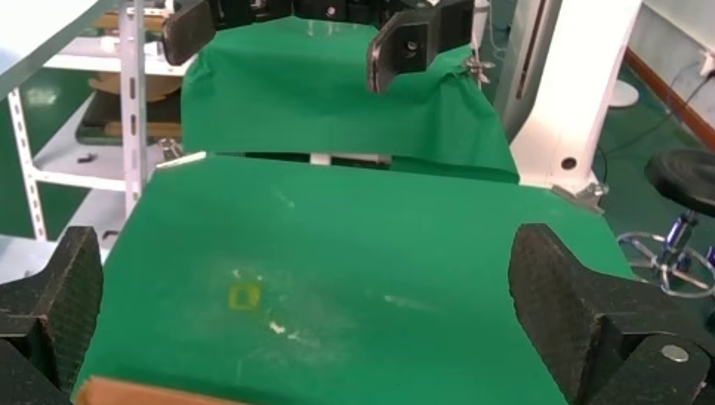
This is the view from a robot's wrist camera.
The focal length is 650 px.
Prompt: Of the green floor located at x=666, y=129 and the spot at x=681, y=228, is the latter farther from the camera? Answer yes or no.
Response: No

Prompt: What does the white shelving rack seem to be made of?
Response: It seems to be made of metal, with slotted uprights.

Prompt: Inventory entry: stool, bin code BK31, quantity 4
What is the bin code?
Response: BK31

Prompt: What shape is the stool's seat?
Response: The stool's seat is round.

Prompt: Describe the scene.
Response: A green-covered work surface fills the middle of the view, with dark gripper jaws at the left and right edges and another dark gripper at the top. A white shelving rack stands on the left, and a black-seated stool is on the right. The surface is empty apart from some marks and scuffs, with a bit of brown material at the bottom edge.

